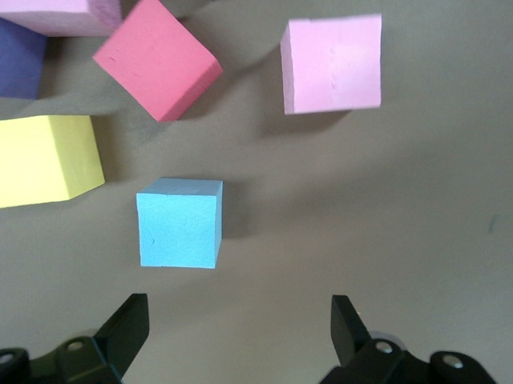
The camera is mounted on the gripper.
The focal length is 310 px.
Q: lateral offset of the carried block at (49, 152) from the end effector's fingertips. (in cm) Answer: left 13.9 centimetres
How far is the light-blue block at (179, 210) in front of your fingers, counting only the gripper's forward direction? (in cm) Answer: approx. 7.0 centimetres
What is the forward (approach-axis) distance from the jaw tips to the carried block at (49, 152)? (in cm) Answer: approx. 6.3 centimetres
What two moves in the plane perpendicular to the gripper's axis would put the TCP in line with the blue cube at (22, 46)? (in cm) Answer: left 17.2 centimetres, then up 17.0 centimetres
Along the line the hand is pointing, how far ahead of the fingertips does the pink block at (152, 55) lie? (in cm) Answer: approx. 5.7 centimetres
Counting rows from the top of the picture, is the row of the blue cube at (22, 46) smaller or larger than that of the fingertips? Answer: smaller
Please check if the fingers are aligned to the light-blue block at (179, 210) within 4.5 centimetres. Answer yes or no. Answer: no
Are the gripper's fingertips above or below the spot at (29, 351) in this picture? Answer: above
